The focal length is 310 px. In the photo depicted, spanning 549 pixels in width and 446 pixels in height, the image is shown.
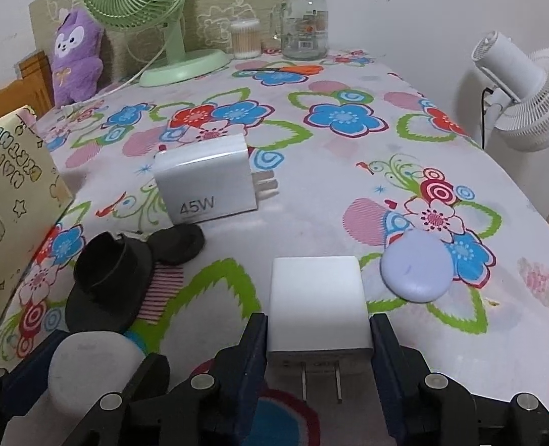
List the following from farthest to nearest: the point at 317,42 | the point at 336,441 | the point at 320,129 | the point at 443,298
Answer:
the point at 317,42 → the point at 320,129 → the point at 443,298 → the point at 336,441

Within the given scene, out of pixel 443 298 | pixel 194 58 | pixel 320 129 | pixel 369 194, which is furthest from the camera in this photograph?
pixel 194 58

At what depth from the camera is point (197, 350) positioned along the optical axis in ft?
0.43

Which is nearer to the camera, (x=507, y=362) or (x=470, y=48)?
(x=507, y=362)

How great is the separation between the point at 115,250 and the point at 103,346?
0.235 ft

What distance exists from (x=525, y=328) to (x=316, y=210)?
0.460ft

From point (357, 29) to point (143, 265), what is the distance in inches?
25.32

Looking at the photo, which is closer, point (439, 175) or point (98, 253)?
point (98, 253)

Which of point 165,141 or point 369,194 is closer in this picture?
point 369,194

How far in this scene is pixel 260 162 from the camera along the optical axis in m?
0.24

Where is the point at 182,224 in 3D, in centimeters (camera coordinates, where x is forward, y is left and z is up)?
(19.0, 5.8, 0.0)

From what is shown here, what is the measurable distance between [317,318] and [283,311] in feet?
0.04

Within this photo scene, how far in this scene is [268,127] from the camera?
28.5 centimetres

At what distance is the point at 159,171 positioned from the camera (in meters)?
0.17

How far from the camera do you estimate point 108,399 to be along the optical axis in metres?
0.07

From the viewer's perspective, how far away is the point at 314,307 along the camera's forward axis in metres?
0.11

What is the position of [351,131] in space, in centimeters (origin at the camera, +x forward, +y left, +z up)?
(26.8, -6.8, 8.4)

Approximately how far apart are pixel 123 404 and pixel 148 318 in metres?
0.08

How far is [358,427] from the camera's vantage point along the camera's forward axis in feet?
0.32

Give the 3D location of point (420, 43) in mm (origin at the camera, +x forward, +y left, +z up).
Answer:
(572, -317, 424)

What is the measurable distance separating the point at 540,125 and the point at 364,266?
22.37 inches

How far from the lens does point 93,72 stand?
49.8cm

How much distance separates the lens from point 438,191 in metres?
0.20
